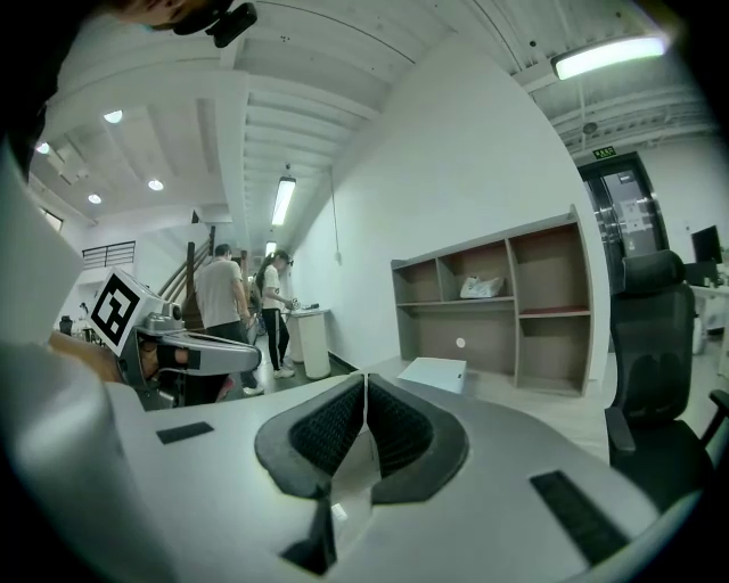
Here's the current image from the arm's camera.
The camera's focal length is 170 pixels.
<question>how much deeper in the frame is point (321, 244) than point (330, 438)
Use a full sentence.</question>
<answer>The additional distance from the camera to point (321, 244), beyond point (330, 438), is 2.33 m.</answer>
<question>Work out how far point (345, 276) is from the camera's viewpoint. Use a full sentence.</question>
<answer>The image puts point (345, 276) at a depth of 1.84 m.</answer>
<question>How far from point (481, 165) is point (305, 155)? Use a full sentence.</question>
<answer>In the real scene, point (305, 155) and point (481, 165) are separated by 2.05 m, point to point.</answer>
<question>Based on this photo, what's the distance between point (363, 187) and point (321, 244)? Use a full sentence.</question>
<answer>The distance from point (363, 187) to point (321, 244) is 1.17 m.</answer>
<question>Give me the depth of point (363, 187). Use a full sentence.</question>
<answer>Measured from the camera, point (363, 187) is 1.44 m away.</answer>
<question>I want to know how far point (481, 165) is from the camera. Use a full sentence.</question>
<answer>Seen from the camera, point (481, 165) lies at a depth of 0.62 m.</answer>
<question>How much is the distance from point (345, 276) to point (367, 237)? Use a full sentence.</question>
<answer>A straight line from point (345, 276) to point (367, 237) would be 0.54 m long.</answer>
